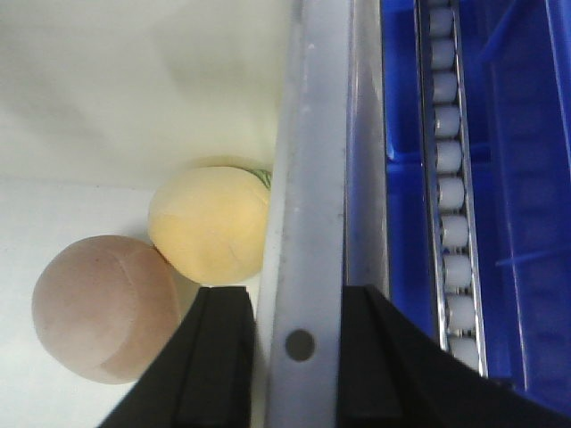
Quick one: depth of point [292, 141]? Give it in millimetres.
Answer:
About 112 mm from the camera.
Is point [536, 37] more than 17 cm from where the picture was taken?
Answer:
yep
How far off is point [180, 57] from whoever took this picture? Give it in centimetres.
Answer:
About 20.8 cm from the camera.
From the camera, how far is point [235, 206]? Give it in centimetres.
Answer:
Looks like 26.9 cm.
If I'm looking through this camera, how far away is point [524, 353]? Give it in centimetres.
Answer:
32.1 cm from the camera.
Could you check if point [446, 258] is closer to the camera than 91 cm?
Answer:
yep
